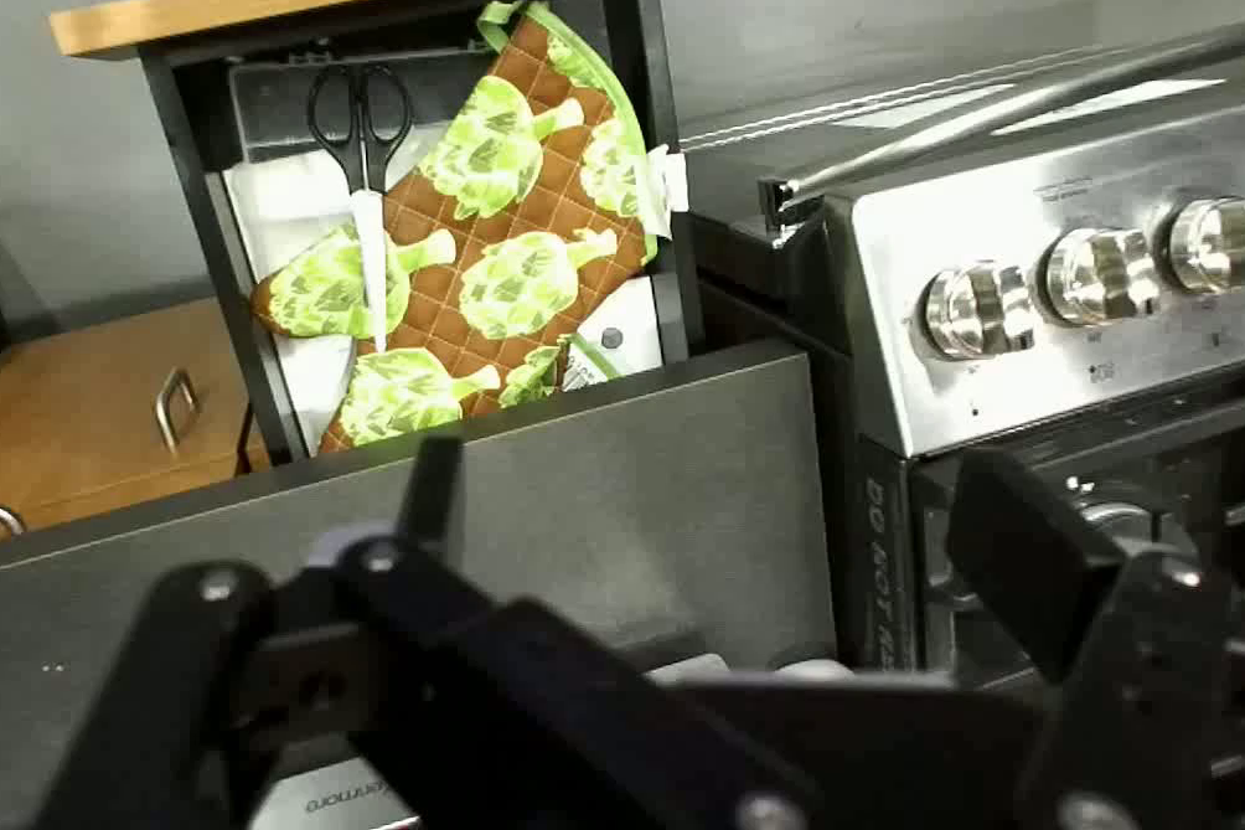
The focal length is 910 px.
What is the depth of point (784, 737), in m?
0.09
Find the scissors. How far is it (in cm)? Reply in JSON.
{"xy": [362, 151], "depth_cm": 51.2}
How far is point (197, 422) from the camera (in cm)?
68.8
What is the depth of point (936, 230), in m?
0.45
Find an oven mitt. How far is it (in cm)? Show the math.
Pixel: (527, 214)
Opposite edges: (324, 436), (617, 82)
Span in the image = √((617 − 324)² + (436 − 82)²) = 460 px
Physical span ≈ 26.5 cm
Depth = focal length × physical span ÷ span in the image = 910 × 26.5 ÷ 460 = 52.4 cm
